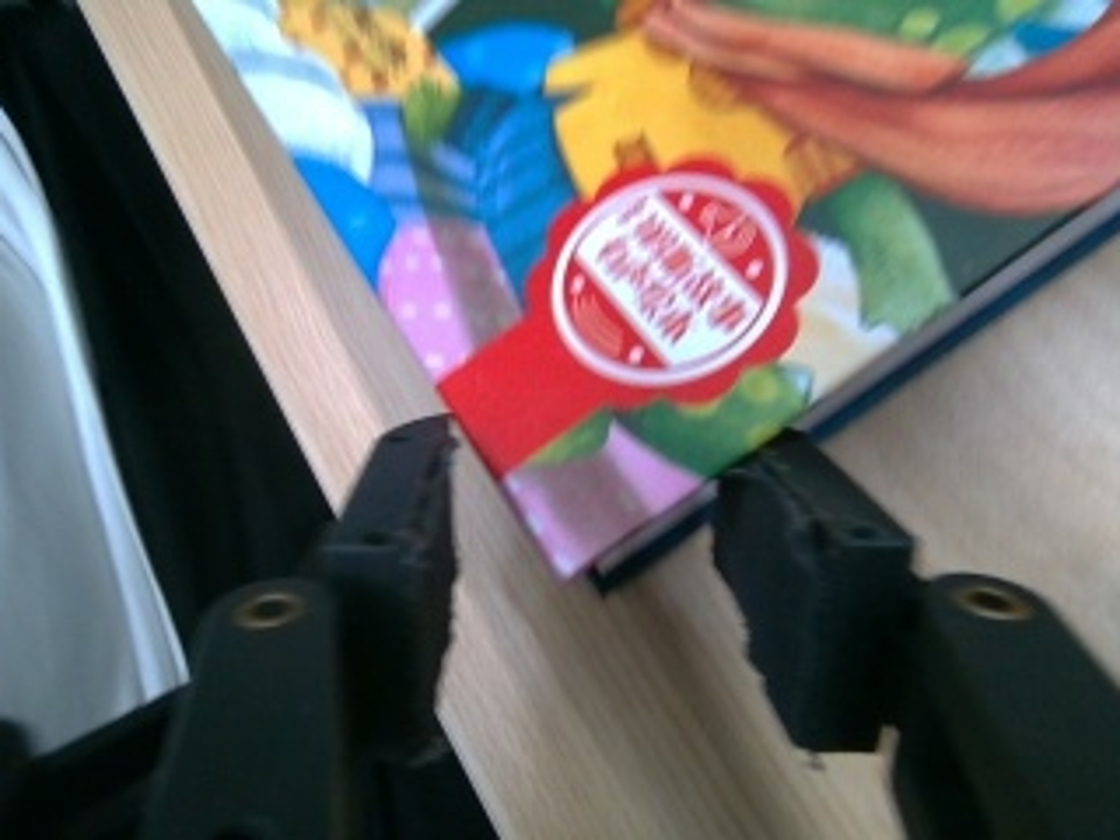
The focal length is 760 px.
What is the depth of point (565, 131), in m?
0.117
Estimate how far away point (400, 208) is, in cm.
12.2
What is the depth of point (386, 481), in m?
0.084
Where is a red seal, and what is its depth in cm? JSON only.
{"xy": [670, 278], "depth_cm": 10.7}
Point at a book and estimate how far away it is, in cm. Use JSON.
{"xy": [680, 204], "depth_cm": 10.9}
